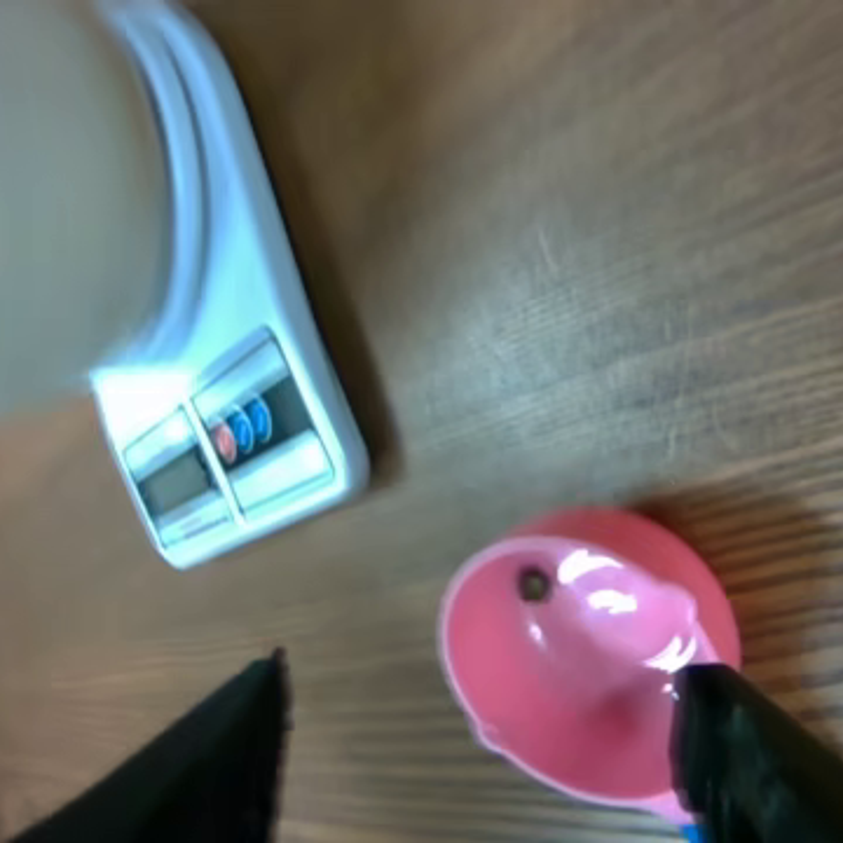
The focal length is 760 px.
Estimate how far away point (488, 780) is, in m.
0.258
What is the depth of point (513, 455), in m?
0.229
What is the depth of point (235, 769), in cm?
7.6
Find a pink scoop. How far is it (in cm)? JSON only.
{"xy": [560, 659], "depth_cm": 21.0}
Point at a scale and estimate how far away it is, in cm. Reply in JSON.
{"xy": [228, 422], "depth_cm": 28.9}
